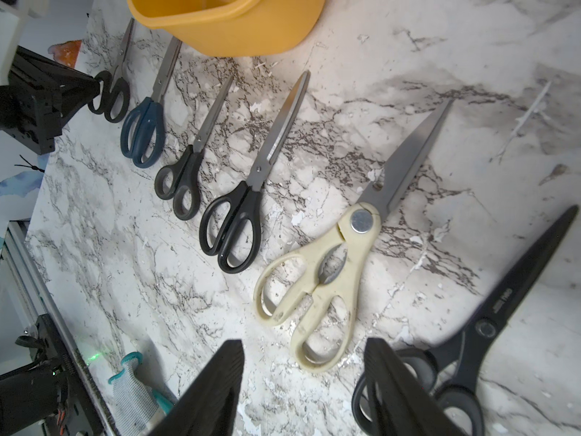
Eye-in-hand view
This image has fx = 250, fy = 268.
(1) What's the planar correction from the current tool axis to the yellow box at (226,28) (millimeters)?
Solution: 46 left, 119 up
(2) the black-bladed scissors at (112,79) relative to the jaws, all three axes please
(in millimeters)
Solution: 232 left, 95 up, 280 forward
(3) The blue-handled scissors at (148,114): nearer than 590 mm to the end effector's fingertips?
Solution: yes
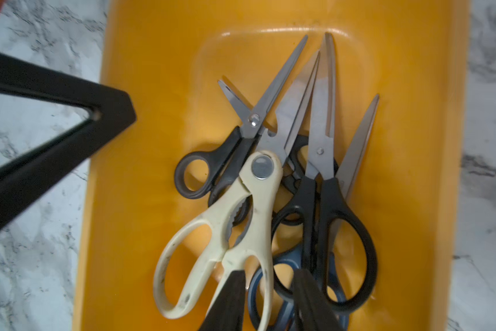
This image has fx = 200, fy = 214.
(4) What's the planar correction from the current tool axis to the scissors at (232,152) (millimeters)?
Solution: 23 left, 37 up
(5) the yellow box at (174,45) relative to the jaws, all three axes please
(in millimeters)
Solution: 66 left, 102 up, 104 forward
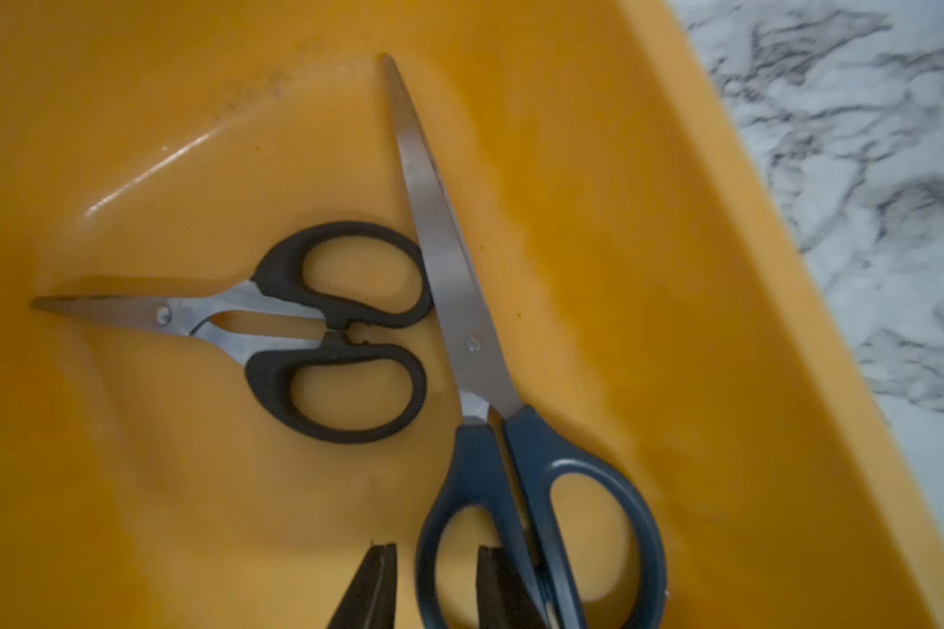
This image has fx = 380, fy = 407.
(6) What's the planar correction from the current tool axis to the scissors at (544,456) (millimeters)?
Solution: 31 right, 14 up
